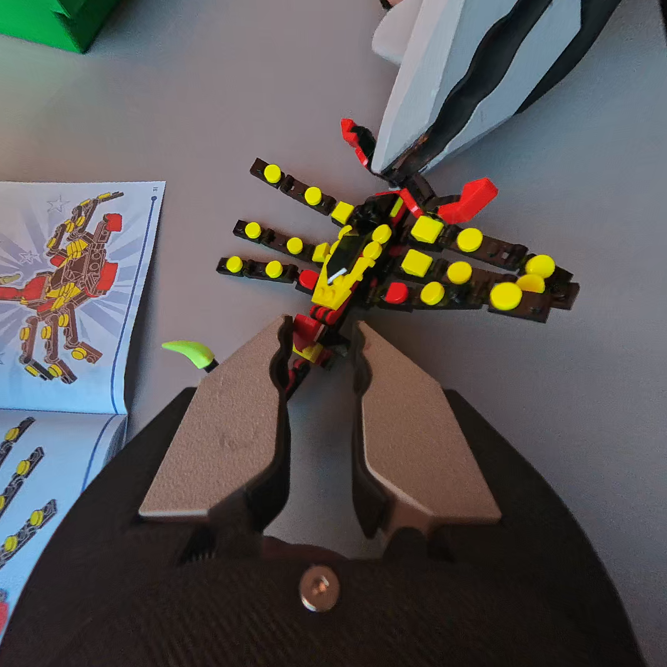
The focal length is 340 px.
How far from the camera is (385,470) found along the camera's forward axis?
70 millimetres

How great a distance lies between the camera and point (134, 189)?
0.635 ft

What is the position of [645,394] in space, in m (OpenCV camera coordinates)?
(0.143, 0.029, 0.157)

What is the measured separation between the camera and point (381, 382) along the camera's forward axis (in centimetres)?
9.6

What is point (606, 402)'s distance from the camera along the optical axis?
0.157 metres

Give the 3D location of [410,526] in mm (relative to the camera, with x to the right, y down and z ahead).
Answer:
(15, 38, 63)

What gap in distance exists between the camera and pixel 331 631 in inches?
1.69

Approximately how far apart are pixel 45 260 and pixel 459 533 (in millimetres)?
221

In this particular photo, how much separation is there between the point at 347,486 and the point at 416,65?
16.9 cm

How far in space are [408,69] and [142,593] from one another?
0.567 ft

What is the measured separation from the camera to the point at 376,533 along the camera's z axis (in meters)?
0.138

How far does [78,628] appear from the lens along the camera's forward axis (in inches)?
1.76

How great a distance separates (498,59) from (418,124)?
0.153 ft

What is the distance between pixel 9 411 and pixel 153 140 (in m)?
0.166

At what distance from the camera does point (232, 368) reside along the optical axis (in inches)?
3.93

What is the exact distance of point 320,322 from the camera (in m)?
0.143

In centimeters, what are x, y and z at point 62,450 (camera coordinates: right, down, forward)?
(-11.8, 5.1, 13.8)

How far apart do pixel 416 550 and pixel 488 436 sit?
3.5 centimetres
